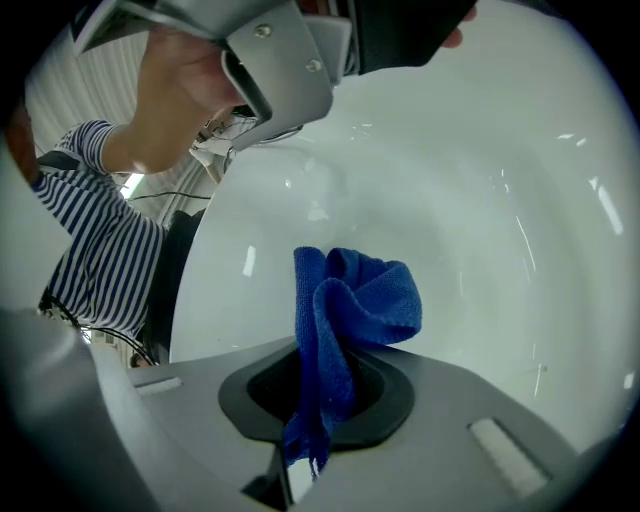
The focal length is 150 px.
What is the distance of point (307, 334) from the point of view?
0.083 metres

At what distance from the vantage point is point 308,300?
9.2 centimetres

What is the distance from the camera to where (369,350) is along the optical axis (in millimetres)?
75

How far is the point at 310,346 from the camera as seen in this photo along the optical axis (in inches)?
3.15

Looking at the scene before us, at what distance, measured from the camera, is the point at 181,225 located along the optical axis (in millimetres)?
335

